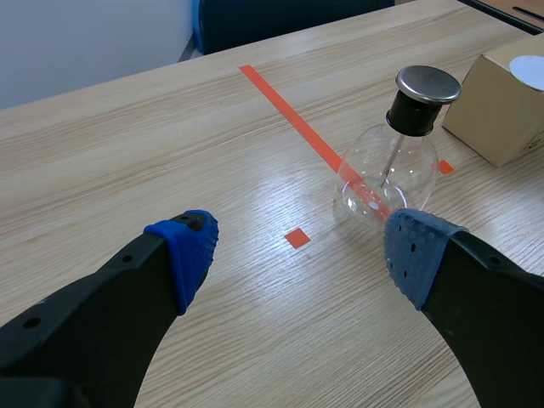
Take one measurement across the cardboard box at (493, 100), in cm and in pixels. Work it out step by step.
Actual span: about 13.2 cm
Opposite edges: (493, 50), (493, 163)
Span in pixels = 163 - 50 = 113 px
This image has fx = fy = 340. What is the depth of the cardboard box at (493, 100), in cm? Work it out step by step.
Distance from the camera = focal length * actual span / span in pixels = 340 * 13.2 / 113 = 39.7 cm
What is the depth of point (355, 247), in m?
0.343
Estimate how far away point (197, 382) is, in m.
0.266
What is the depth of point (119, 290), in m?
0.081
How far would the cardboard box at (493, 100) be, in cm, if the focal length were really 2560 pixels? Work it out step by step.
Distance from the camera = focal length * actual span / span in pixels = 2560 * 13.2 / 113 = 299.0 cm
